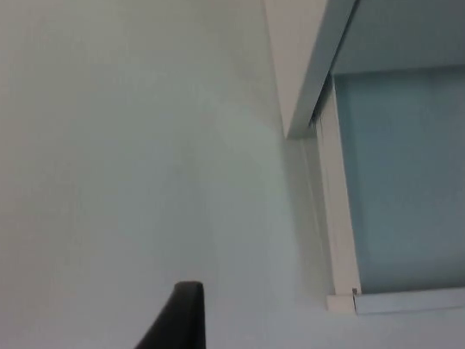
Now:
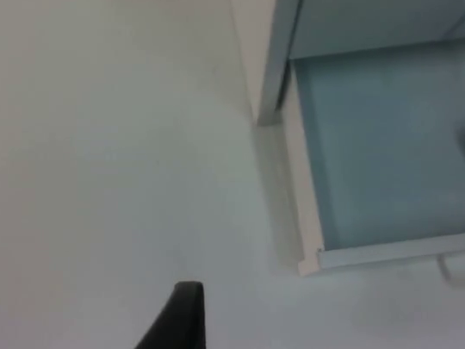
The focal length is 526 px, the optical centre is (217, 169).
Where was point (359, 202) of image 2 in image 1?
[397, 233]
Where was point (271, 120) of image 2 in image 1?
[303, 133]
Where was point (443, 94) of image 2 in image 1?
out of view
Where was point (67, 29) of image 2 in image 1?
[88, 25]
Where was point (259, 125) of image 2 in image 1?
[289, 138]
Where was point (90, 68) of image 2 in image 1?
[110, 69]
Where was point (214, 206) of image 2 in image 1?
[237, 228]
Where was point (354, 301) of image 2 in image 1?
[387, 343]
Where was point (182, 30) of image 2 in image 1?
[211, 32]
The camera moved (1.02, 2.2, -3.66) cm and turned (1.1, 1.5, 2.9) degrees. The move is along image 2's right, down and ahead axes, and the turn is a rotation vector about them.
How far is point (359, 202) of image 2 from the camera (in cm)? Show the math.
Match in image 1: (397, 233)
Lens distortion: small
With the camera's turn undone = (397, 233) rotated by (-1.1, -1.5, -2.9) degrees = (385, 234)
Parallax in y = 234 - 202 = 32 px
Pixels from centre = 234 - 169 = 65 px
Depth = (focal length * move down - pixels from centre * move ahead) / parallax = (526 * 2.2 - 65 * (-3.66)) / 32 = (1157.2 - (-237.9)) / 32 = 1395.1 / 32 = 43.6 cm
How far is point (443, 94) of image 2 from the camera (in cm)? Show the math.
Match in image 1: out of view, so can't triangulate
Depth by eye ~ 46.6 cm
